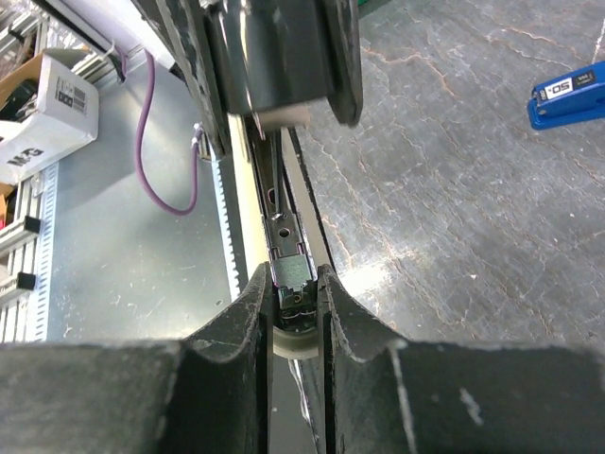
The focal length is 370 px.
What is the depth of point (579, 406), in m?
0.030
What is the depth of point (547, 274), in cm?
31.2
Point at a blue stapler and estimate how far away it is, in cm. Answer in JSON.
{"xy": [572, 98], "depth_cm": 31.7}
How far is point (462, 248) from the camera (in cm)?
34.8
